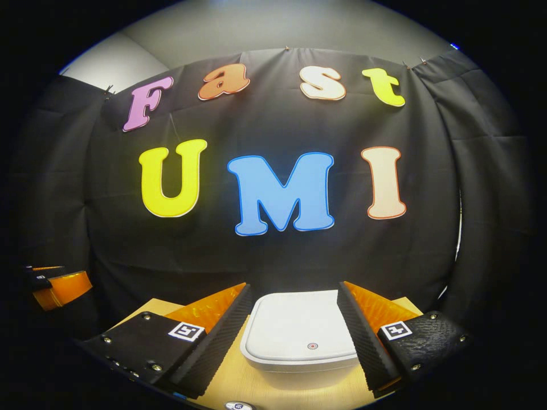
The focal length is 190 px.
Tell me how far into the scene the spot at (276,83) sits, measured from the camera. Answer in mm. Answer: 550 mm
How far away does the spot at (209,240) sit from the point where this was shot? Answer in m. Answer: 0.591 m
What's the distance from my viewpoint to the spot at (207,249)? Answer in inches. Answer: 23.4 in
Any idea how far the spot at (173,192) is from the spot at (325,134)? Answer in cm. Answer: 56.9 cm
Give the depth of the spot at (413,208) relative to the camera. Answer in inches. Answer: 21.7 in
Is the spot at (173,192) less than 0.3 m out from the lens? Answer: No
